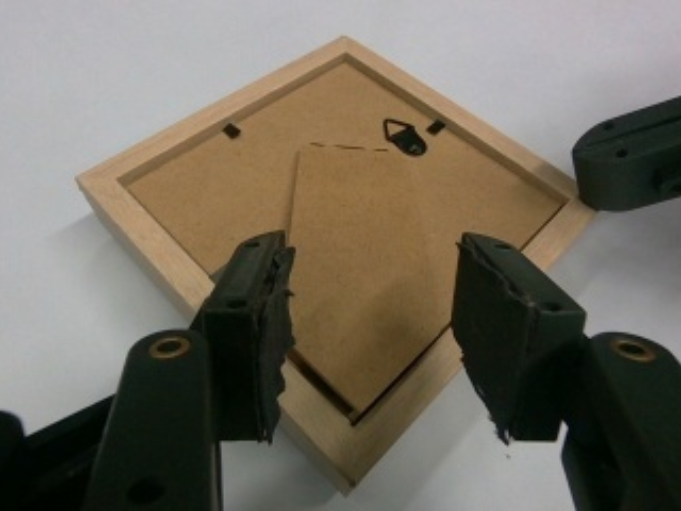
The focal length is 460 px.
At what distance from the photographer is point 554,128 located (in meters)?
0.217

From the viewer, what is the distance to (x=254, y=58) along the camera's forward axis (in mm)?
228

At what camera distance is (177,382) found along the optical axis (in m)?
0.062

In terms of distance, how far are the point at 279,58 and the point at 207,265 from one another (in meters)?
0.141

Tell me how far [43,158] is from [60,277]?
2.36 inches

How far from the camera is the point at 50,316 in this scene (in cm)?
14.8

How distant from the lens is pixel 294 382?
10.7cm

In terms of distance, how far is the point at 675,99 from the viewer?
134mm

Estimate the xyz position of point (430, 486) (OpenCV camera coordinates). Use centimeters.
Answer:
(2.5, 6.5, 13.0)

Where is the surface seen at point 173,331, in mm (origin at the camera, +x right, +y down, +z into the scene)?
(-27, 12, 73)

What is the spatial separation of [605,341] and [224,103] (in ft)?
0.465

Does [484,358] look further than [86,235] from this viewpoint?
No

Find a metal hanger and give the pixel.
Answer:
(401, 133)

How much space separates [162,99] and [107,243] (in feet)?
0.262

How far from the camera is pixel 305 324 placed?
117mm

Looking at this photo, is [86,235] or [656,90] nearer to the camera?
[86,235]

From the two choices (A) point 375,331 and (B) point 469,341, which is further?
(A) point 375,331

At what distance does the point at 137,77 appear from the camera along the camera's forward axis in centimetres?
21.4
